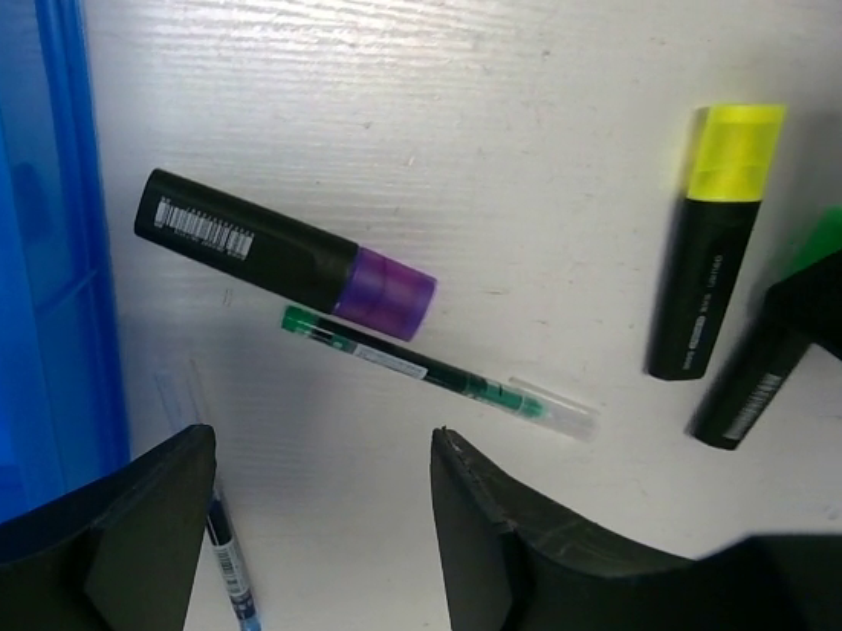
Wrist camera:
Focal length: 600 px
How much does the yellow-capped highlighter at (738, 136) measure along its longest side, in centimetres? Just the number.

10.3

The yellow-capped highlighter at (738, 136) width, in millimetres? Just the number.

25

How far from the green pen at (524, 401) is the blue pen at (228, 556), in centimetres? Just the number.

14.3

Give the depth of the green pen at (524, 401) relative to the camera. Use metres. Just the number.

0.248

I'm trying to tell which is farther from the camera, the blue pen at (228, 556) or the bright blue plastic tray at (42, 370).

blue pen

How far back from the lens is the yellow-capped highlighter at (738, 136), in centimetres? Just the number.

20.5

